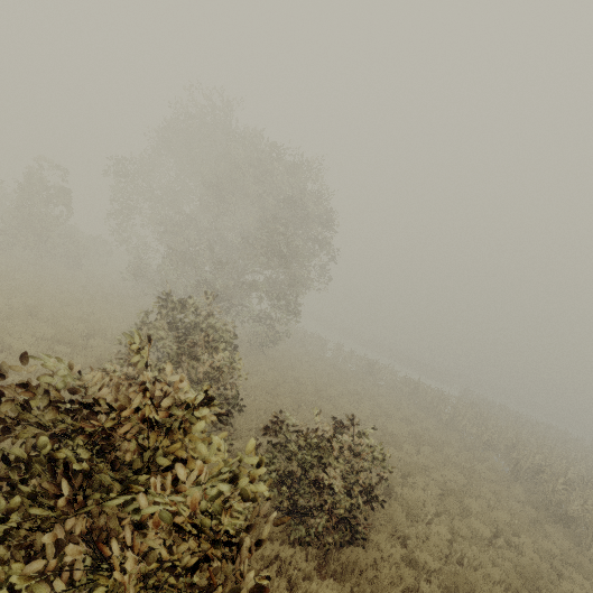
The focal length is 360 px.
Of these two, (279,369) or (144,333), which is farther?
(279,369)

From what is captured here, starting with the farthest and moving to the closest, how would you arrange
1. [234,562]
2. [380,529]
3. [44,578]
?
1. [380,529]
2. [44,578]
3. [234,562]

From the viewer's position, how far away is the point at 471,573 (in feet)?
25.7

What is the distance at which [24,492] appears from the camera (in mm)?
3143

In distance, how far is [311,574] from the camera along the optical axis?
21.2ft

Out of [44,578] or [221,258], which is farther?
[221,258]

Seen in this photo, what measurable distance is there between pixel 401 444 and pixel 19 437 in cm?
1478

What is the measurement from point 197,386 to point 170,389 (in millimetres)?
4970

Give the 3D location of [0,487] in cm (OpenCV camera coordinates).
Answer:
(-320, 208, 402)

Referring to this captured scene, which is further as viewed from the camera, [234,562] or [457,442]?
[457,442]

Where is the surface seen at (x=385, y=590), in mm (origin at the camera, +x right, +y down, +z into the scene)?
(1664, 5492, 6521)

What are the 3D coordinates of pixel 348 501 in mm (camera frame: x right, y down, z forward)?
(1034, 4073, 6984)

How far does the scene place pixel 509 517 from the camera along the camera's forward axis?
1141 centimetres

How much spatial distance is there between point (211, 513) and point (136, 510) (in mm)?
1107

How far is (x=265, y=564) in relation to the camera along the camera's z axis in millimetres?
6342

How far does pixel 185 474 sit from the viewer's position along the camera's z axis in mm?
2870

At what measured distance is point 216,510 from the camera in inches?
113

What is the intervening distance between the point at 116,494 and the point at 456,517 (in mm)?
10187

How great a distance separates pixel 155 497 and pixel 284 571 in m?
5.39

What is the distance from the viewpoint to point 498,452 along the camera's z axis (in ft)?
65.1

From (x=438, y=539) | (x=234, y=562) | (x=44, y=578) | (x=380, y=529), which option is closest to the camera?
(x=234, y=562)

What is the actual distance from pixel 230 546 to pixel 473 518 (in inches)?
385

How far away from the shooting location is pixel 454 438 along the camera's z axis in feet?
65.5
